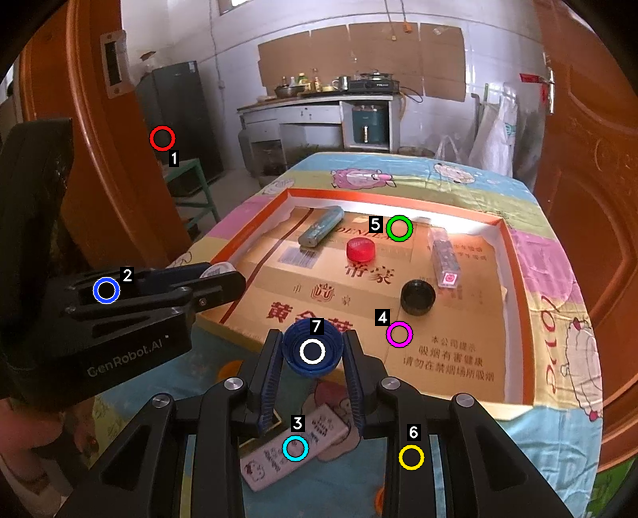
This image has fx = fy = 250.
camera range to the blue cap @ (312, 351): 11.5 centimeters
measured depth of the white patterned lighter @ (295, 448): 12.5 centimeters
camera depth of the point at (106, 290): 11.3 centimeters
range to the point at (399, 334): 18.5 centimeters
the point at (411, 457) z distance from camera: 4.3 centimeters
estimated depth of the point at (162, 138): 185.5 centimeters
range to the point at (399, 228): 28.9 centimeters
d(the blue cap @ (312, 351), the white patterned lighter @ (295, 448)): 7.4 centimeters
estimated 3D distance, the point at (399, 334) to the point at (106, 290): 21.4 centimeters
